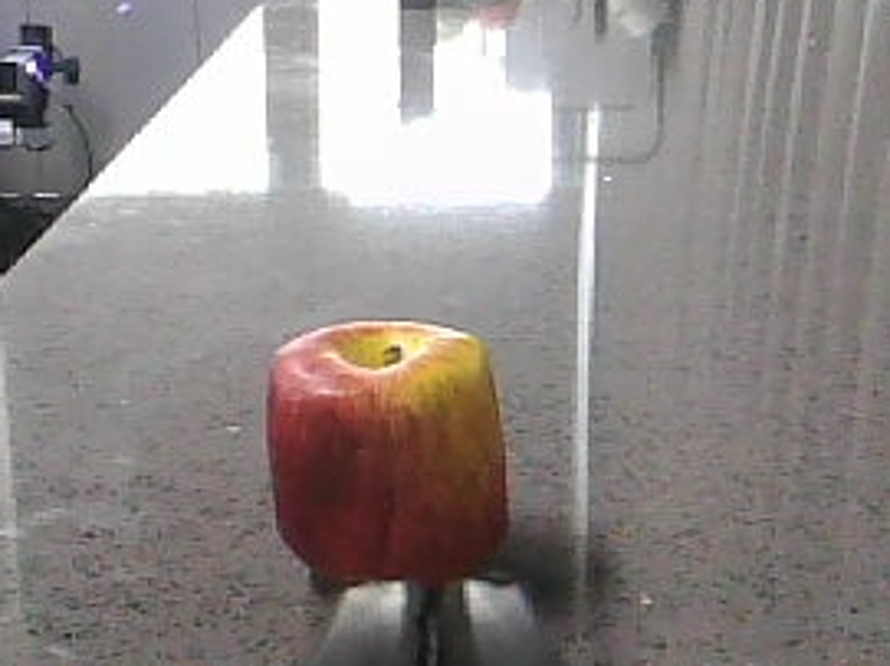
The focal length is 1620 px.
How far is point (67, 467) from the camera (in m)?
0.531
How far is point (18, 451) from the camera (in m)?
0.547
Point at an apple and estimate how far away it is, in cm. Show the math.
Pixel: (389, 474)
Edge pixels: (270, 452), (504, 452)
Size in the image = 504 − 270 = 234 px
True size ≈ 6.1 cm
Depth = focal length × true size ÷ size in the image = 1620 × 6.1 ÷ 234 = 42.2 cm
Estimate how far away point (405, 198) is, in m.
0.904
